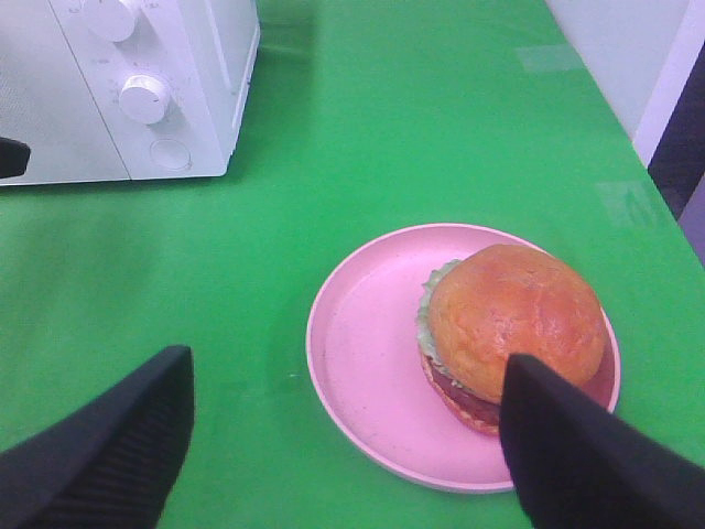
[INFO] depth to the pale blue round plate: pale blue round plate not found
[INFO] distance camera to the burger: 30.6 centimetres
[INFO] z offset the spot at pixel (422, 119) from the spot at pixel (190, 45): 16.0 centimetres
